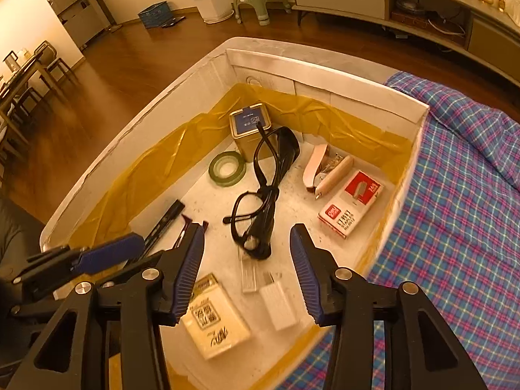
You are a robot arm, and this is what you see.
**Question:** Imagine arms parked at each side of the frame. Which arm, right or left, would need to stretch less to reach the staple packet at (351, 204)?
**Answer:** right

**Question:** Would the staple packet at (351, 204) have to shift left in the image to move horizontally toward the tape roll at (227, 169)?
**Answer:** yes

**Question:** Would denying that the marker at (166, 219) is to the right of the lighter at (250, 276) be a mistake?
**Answer:** no

**Question:** With a depth crop keeping only points closer than some threshold, which of the tape roll at (227, 169) or the yellow packet at (216, 326) could be kept while the other is removed?
**Answer:** the yellow packet

**Question:** If the photo is rotated 90 degrees clockwise, which ends up farther left: the lighter at (250, 276) or the staple packet at (351, 204)?
**Answer:** the lighter

